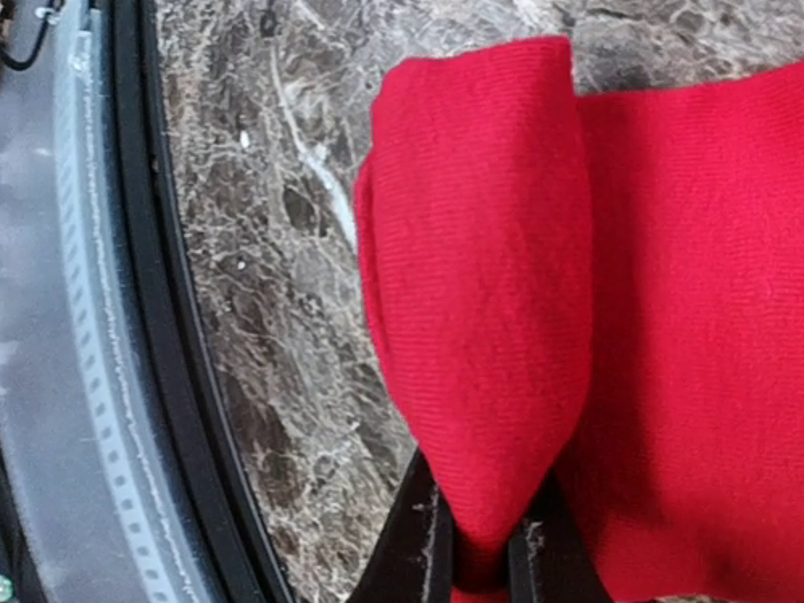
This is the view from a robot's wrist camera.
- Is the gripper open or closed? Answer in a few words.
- Mostly closed, pinching something
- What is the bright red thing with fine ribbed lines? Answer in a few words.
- A piece of knit fabric
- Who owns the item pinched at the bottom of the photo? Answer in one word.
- Unknown
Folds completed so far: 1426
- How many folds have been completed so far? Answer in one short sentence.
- So far, 1426 folds have been completed.
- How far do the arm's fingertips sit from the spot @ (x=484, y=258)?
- 0.035 meters
